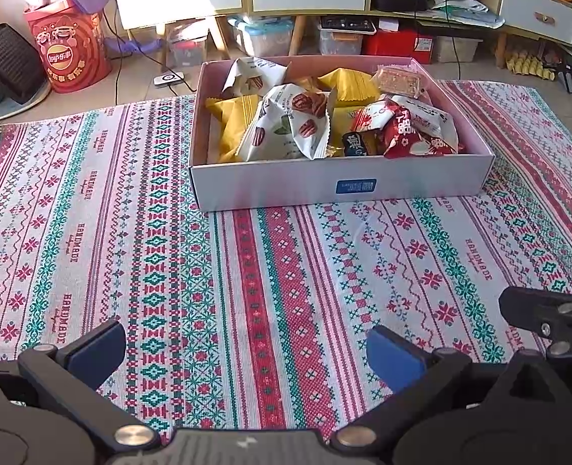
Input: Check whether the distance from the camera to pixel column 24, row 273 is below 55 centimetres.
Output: Yes
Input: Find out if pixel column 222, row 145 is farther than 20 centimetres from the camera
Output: Yes
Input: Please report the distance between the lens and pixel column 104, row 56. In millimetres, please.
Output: About 1128 millimetres
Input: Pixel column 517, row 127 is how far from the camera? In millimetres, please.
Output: About 405 millimetres
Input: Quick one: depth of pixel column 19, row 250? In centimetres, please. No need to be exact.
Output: About 27 centimetres
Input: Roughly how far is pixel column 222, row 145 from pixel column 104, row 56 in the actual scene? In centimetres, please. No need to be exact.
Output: About 114 centimetres
